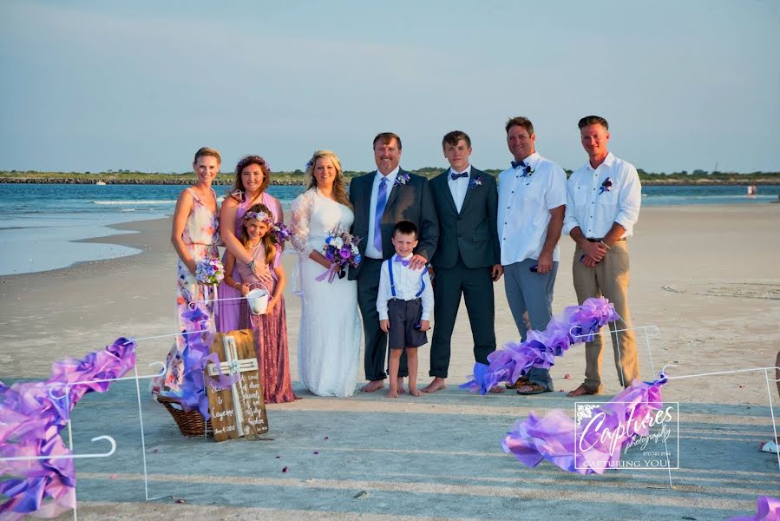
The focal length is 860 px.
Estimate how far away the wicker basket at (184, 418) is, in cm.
572.3
